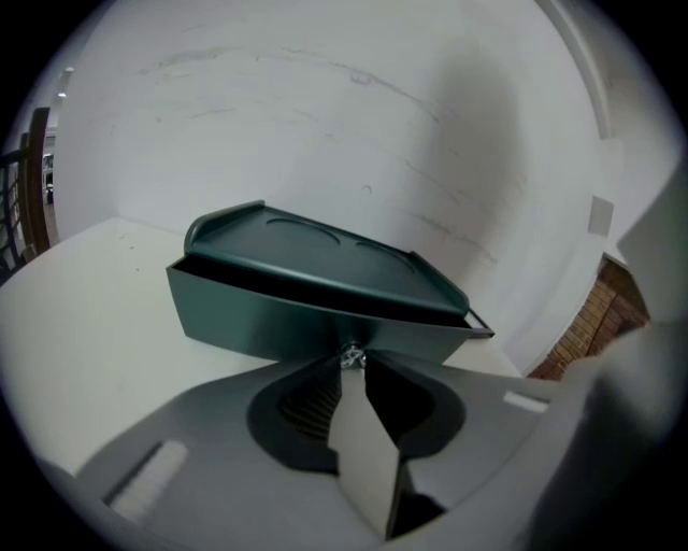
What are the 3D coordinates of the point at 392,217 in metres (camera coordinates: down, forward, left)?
(-0.084, 0.227, -0.069)

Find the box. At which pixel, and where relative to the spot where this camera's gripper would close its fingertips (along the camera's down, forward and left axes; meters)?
[312, 296], offset (-0.037, 0.007, 0.033)

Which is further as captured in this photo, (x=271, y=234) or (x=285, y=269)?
(x=271, y=234)

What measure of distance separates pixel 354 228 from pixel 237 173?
0.176 m

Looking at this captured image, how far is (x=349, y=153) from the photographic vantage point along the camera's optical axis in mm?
177

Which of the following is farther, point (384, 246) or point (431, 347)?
point (384, 246)

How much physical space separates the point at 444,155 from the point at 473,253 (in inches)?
7.94

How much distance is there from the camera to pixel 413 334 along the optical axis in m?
0.118

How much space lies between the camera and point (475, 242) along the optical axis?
0.890ft

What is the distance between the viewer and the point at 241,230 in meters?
0.127

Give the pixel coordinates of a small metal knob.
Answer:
[350, 355]

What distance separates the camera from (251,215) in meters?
0.154

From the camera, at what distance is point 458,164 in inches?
7.67

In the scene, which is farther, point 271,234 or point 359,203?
point 359,203

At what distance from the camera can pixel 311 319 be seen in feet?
0.339

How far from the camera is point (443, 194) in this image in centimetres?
21.8

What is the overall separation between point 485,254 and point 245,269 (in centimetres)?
42.3

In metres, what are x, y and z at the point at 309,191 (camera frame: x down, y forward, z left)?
(-0.108, 0.193, 0.047)

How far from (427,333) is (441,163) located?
9.40 inches
